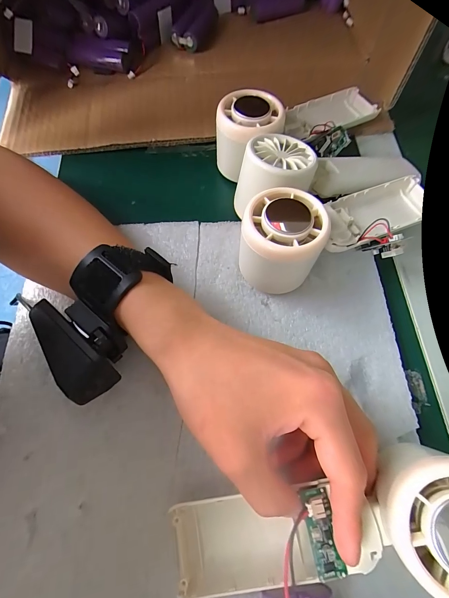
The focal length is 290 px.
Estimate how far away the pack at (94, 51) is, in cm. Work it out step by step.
Edge pixels: (66, 48), (130, 58)
Physical size ≈ 7.2 cm
Size in the image = √((130 − 66)² + (58 − 48)²) = 65 px
Distance from the camera = focal length × physical size ÷ size in the image = 290 × 7.2 ÷ 65 = 32.1 cm
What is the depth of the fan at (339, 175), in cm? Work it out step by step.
Edge pixels: (234, 210), (418, 171)
Physical size ≈ 16.5 cm
Size in the image = √((418 − 234)² + (210 − 171)²) = 188 px
Distance from the camera = focal length × physical size ÷ size in the image = 290 × 16.5 ÷ 188 = 25.5 cm
